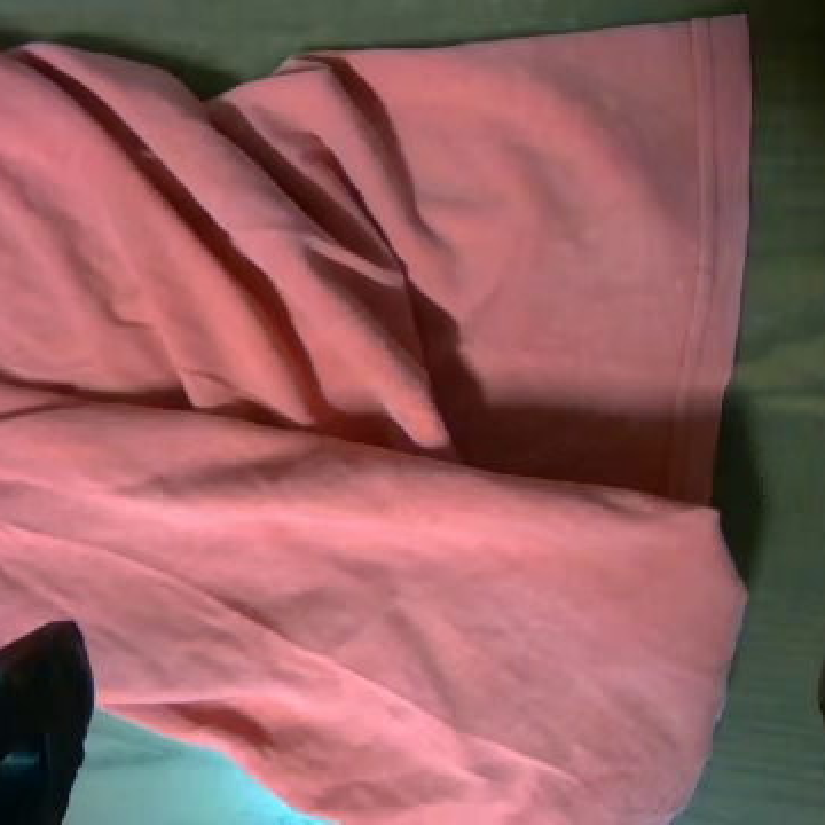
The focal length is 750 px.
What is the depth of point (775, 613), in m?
0.277
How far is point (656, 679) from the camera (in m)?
0.258
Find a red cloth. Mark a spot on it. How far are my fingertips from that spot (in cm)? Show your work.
Where the fingertips would meet: at (447, 682), depth: about 9.5 cm
Red cloth: at (230, 376), depth: about 29.4 cm
Ahead = object depth - fingertip depth = 29.4 - 9.5 = 19.9 cm
Right of the fingertips: about -8.6 cm
Down from the fingertips: about -4.8 cm
Straight-line distance = sqrt(ahead^2 + right^2 + down^2) = sqrt(19.9^2 + (-8.6)^2 + (-4.8)^2) = 22.2 cm
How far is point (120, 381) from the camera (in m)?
0.308
